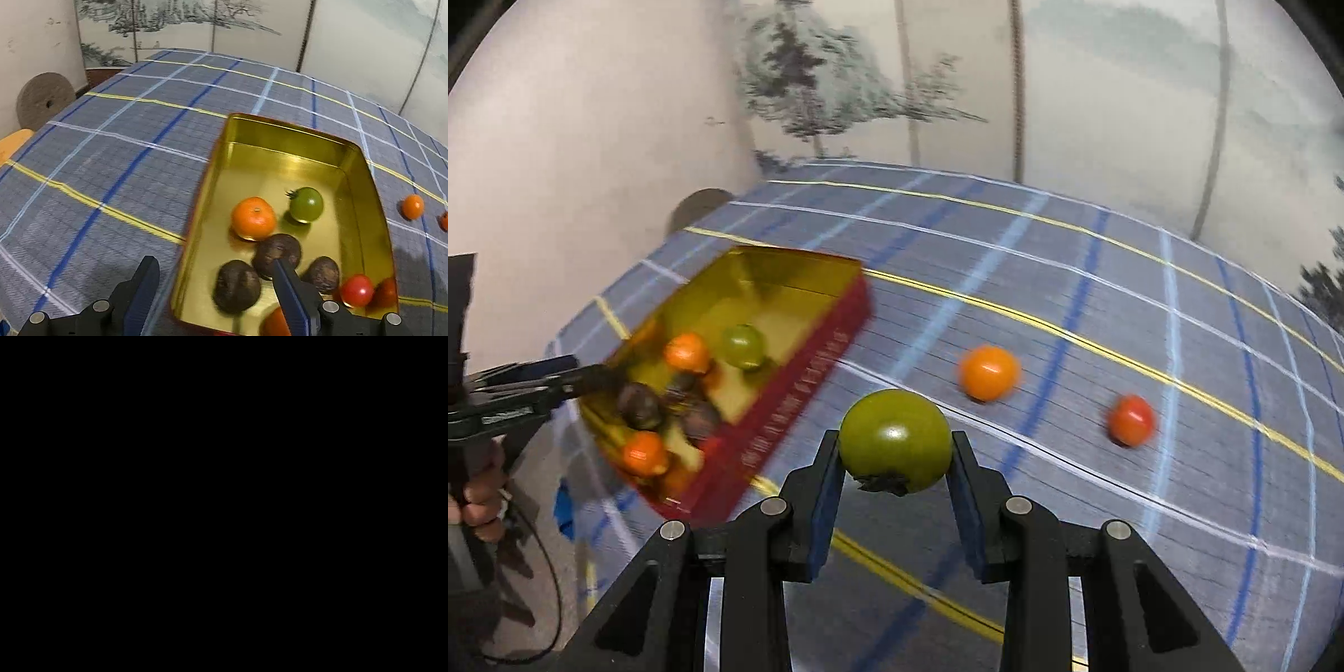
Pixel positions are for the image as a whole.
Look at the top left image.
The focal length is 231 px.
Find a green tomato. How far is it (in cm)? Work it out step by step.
Position in the image: (307, 204)
Endpoints: (305, 186), (306, 223)
Size in pixels = √((306 − 305)² + (223 − 186)²) = 37 px
Actual size ≈ 3.6 cm
Depth = focal length × actual size / size in pixels = 231 × 3.6 / 37 = 22.5 cm
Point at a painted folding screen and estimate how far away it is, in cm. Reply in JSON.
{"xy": [176, 3], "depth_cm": 85.3}
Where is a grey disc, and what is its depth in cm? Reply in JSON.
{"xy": [43, 98], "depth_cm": 106.1}
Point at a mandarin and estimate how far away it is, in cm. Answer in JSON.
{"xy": [253, 218], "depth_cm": 19.2}
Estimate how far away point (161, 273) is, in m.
0.188
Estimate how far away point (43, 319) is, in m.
0.059
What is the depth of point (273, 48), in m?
0.802
